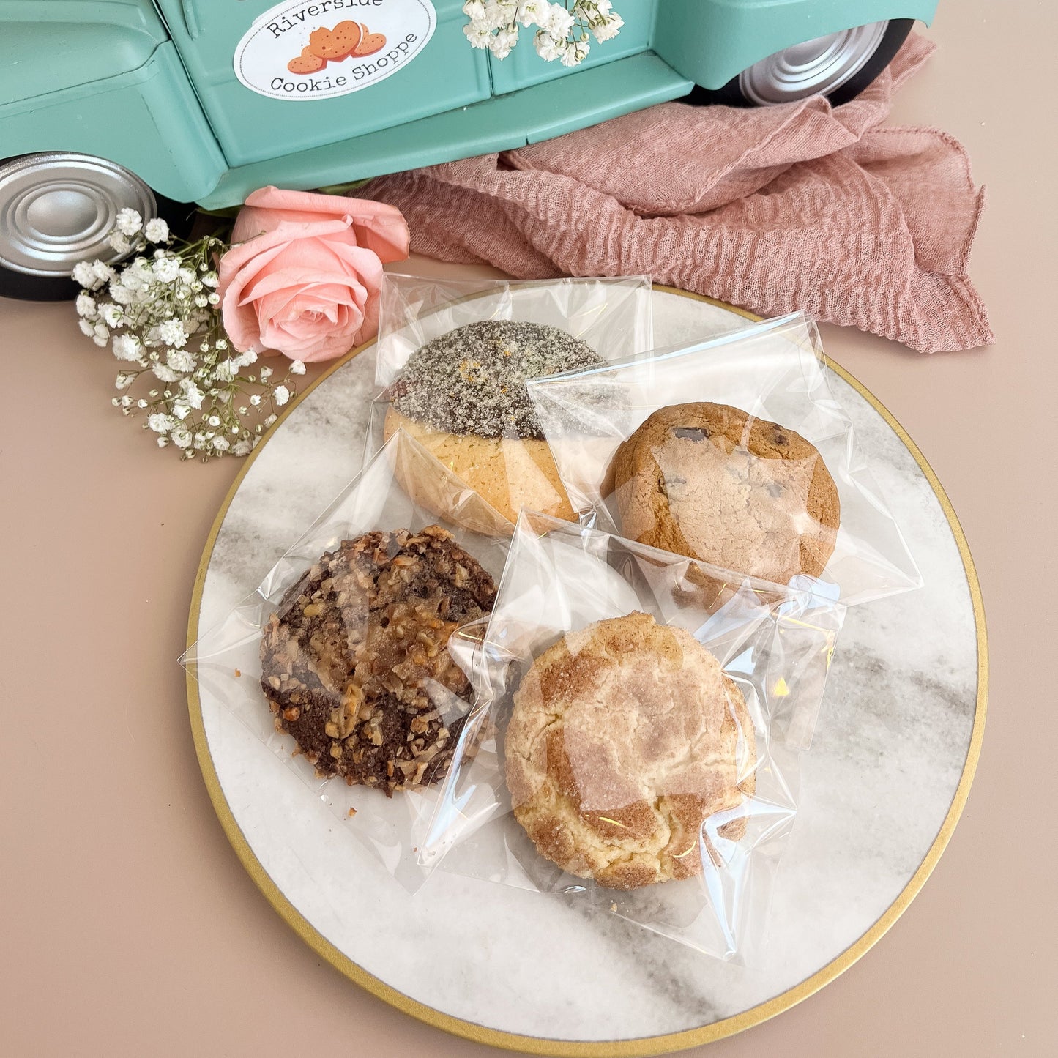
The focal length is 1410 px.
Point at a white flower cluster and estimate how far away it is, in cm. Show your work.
Pixel: (168, 345)
Opposite edges: (111, 233), (242, 455)
Size in pixels = sqrt((242 - 111)^2 + (455 - 233)^2) = 258 px
Real size ≈ 9.8 cm
Depth = focal length * real size / size in pixels = 1410 * 9.8 / 258 = 53.6 cm
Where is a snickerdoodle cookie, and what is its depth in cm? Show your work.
Pixel: (629, 753)
Opposite edges: (618, 888), (637, 613)
Size in pixels = sqrt((637 - 618)^2 + (888 - 613)^2) = 276 px
Real size ≈ 8.5 cm
Depth = focal length * real size / size in pixels = 1410 * 8.5 / 276 = 43.4 cm
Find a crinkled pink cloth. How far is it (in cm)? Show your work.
Pixel: (731, 209)
Opposite edges: (361, 188), (974, 225)
Size in pixels = sqrt((974 - 361)^2 + (225 - 188)^2) = 614 px
Real size ≈ 24.3 cm
Depth = focal length * real size / size in pixels = 1410 * 24.3 / 614 = 55.8 cm
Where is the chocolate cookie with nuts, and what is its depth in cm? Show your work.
Pixel: (375, 657)
Opposite edges: (343, 775), (411, 532)
Size in pixels = sqrt((411 - 343)^2 + (775 - 532)^2) = 252 px
Real size ≈ 8.2 cm
Depth = focal length * real size / size in pixels = 1410 * 8.2 / 252 = 45.9 cm
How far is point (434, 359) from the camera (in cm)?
50.7
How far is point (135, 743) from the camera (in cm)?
49.3
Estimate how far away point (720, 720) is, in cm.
43.6
